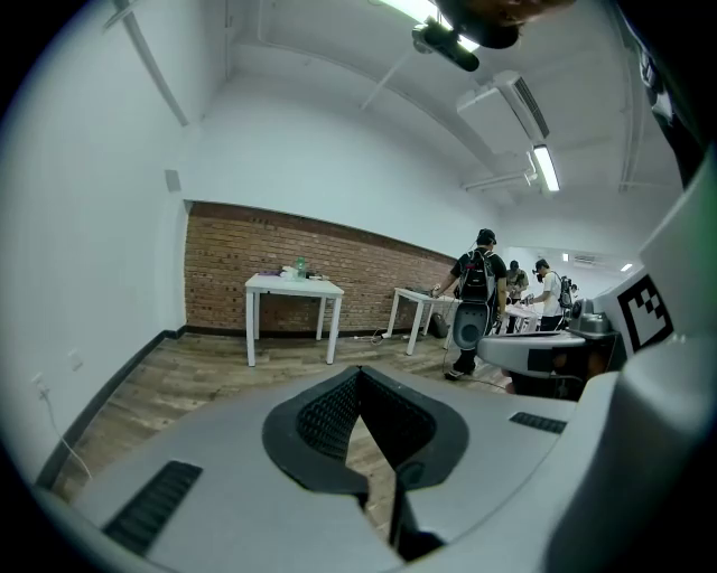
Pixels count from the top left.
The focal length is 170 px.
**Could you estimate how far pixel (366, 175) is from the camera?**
178 cm.

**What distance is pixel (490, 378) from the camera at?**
144 cm.

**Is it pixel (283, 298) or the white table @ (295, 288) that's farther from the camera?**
Pixel (283, 298).

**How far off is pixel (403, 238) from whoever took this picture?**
214 cm.

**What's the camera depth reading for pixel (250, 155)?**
125 cm.

